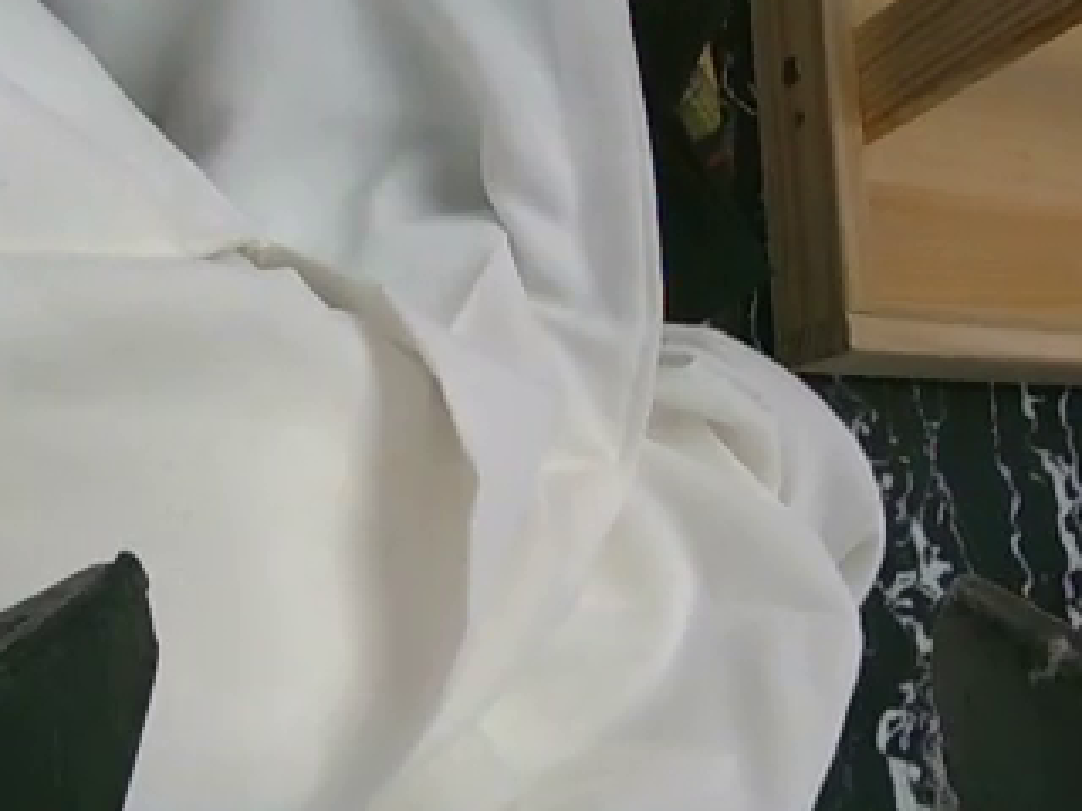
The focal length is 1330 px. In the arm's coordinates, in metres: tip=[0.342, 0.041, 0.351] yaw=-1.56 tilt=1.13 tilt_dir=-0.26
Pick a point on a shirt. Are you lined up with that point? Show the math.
Shirt: at (272, 390)
Where the gripper would land, going straight down: (265, 626)
Gap right in the picture ≈ 0.000 m
Gap up in the picture ≈ 0.043 m
Picture right, in the arm's axes = (cos(yaw), sin(yaw)) = (cos(-1.56), sin(-1.56)) = (0.011, -1.000)
Picture up, in the arm's axes = (-sin(yaw), cos(yaw)) = (1.000, 0.011)
Move = gap right * picture right + gap up * picture up = 0.000 * (0.011, -1.000) + 0.043 * (1.000, 0.011) = (0.043, 0.000) m
Goal = tip + move = (0.342, 0.041) + (0.043, 0.000) = (0.385, 0.041) m
Distance to move = sqrt(0.043^2 + 0.000^2) = 0.043 m
Lined up (within 0.02 m)? 0.043 >= 0.02, so no
